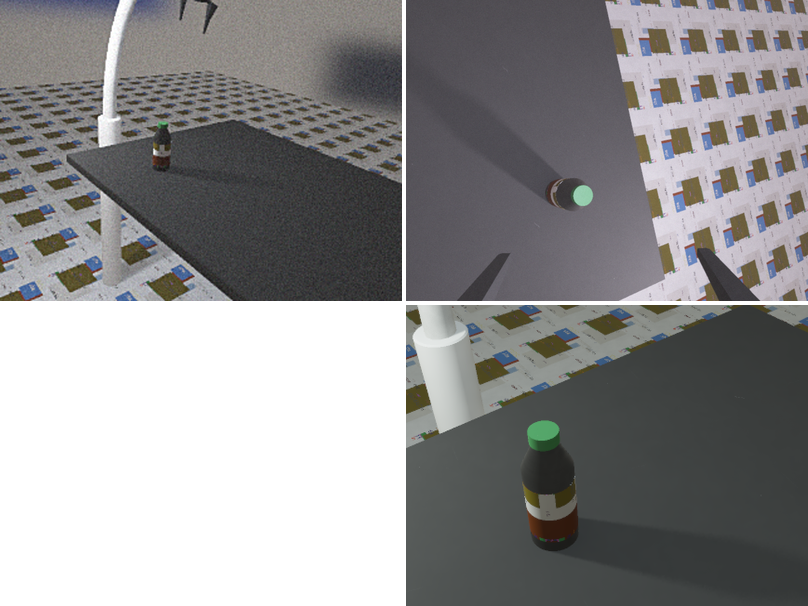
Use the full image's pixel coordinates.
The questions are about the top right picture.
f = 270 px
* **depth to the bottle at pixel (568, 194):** 16.2 in
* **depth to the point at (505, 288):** 18.7 in
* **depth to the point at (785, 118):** 84.2 in
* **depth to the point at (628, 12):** 64.7 in
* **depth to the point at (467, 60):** 19.4 in
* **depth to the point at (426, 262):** 17.1 in
